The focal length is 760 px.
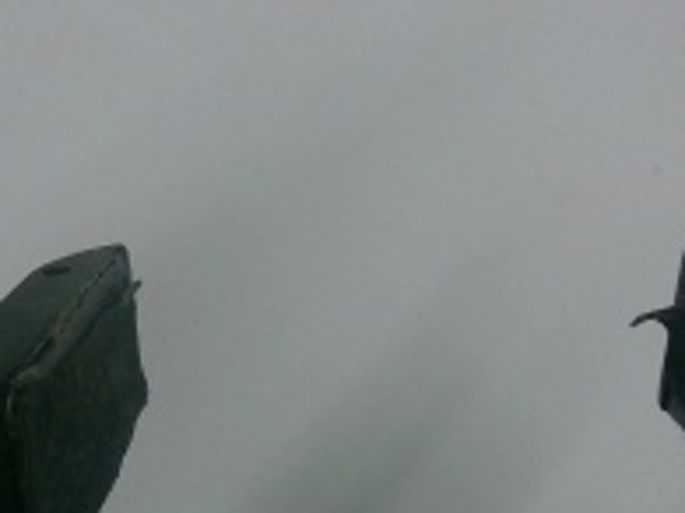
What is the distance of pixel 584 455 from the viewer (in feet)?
0.562

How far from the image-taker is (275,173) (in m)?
0.198

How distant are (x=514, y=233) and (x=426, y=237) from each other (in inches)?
0.91

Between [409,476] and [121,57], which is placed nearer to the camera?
[409,476]

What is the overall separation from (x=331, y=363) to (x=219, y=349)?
0.086 feet

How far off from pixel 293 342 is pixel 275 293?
0.044ft

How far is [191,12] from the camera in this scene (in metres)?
0.219

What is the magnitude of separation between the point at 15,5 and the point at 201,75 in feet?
0.186

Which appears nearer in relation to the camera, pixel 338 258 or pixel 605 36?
pixel 338 258

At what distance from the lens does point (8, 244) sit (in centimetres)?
18.3

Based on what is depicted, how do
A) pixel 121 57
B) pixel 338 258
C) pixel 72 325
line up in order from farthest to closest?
pixel 121 57 > pixel 338 258 > pixel 72 325

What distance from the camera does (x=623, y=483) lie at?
0.555 ft

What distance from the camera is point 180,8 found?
21.9 centimetres

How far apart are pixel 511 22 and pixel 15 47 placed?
0.459ft

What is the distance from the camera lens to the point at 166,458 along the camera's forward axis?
6.42 inches

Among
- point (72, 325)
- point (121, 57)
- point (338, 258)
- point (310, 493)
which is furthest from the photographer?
point (121, 57)

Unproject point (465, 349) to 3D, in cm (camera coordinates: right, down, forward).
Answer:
(2.9, 2.2, 18.1)

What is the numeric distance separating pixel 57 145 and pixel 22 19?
0.043m

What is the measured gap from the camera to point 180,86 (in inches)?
8.18

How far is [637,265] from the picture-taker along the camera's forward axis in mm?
196

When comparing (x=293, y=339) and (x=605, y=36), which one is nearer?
(x=293, y=339)

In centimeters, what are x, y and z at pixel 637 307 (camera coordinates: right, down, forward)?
(7.4, 1.3, 19.0)

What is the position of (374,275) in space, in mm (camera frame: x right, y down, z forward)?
(8, 5, 188)
